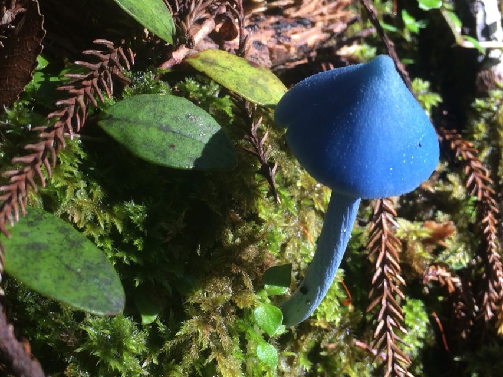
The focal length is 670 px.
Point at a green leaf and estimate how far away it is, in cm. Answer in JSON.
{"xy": [169, 133], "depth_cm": 14.2}
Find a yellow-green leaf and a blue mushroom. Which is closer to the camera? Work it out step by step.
Yellow-green leaf: at (239, 76), depth ≈ 16.1 cm
Blue mushroom: at (352, 154), depth ≈ 12.7 cm
Depths: 12.7 < 16.1
Closer: blue mushroom
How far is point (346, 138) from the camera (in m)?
0.13
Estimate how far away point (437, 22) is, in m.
0.23
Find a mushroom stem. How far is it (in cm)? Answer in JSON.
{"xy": [323, 259], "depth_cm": 15.0}
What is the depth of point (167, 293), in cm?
15.5
